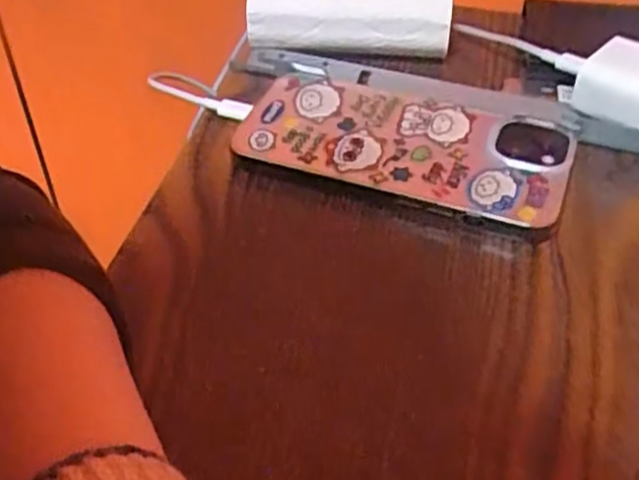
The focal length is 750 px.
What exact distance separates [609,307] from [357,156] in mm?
116

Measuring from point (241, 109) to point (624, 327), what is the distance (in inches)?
7.43

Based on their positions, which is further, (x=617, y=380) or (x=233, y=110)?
(x=233, y=110)

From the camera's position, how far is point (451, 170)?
312mm

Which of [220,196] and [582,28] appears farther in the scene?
[582,28]

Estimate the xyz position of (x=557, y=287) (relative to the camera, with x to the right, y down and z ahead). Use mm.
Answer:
(89, 18, 282)

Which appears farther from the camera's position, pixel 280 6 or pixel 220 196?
pixel 280 6

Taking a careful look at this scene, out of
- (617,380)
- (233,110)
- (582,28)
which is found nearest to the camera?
(617,380)

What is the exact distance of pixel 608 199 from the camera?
31.3cm

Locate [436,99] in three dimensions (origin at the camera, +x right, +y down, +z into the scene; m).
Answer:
(0.054, -0.065, 0.345)

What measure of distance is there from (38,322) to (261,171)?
0.143 metres

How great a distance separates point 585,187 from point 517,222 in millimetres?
42

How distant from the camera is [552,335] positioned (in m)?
0.266

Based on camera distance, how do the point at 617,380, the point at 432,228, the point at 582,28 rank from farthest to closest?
the point at 582,28 > the point at 432,228 > the point at 617,380

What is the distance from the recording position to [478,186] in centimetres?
30.3

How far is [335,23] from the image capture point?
1.182 ft

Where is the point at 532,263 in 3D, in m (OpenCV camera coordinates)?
(0.082, 0.009, 0.289)

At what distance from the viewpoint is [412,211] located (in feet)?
1.005

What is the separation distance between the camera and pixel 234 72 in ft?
1.276

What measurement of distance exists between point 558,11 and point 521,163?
0.128 m

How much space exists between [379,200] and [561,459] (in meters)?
0.123

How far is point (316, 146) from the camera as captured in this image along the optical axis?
0.323 m

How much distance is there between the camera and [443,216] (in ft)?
0.991
